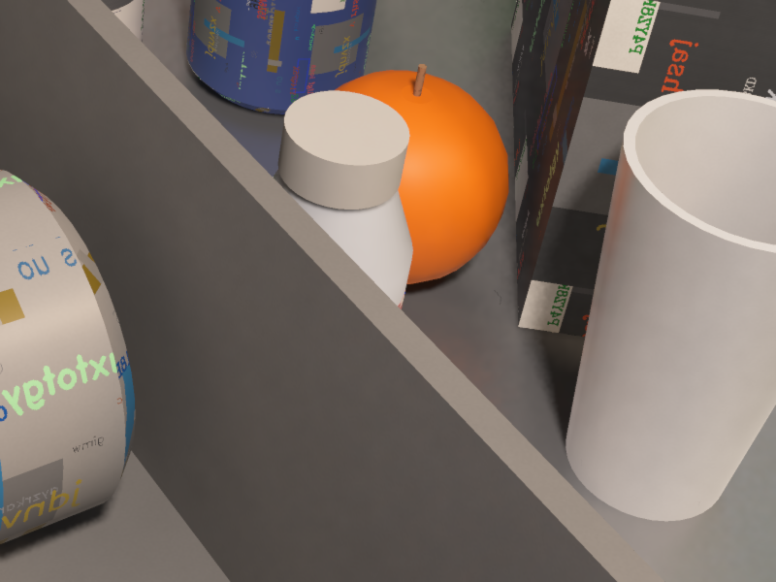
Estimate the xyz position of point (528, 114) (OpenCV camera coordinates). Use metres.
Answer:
(0.049, -0.061, 0.559)

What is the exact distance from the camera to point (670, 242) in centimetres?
38.9

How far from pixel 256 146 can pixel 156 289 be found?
172 mm

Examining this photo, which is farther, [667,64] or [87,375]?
[667,64]

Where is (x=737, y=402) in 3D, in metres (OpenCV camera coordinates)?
(0.091, 0.029, 0.419)

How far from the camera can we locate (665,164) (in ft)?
1.427

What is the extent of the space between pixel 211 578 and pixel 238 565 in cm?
1.1

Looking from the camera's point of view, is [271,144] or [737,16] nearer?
[737,16]

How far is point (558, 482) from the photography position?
29.3cm

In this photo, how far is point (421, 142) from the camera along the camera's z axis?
1.557 feet

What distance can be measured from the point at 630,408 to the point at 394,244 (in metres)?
0.086

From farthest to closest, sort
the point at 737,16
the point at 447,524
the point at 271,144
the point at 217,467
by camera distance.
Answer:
the point at 271,144, the point at 737,16, the point at 217,467, the point at 447,524

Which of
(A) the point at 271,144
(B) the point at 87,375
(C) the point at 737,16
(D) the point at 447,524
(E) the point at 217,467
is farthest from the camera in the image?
(A) the point at 271,144

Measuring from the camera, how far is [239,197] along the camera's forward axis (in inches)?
13.68

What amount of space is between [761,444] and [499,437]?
0.209 m

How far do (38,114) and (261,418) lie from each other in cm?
11.3

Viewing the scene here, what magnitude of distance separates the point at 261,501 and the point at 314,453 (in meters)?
0.035

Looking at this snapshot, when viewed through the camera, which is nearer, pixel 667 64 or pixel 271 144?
pixel 667 64

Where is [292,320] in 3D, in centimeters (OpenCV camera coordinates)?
(-2.0, 0.6, 34.4)

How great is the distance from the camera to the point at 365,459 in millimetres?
336

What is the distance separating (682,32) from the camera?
437 mm

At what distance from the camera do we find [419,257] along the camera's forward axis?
0.484m

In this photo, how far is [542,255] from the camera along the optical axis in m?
0.489
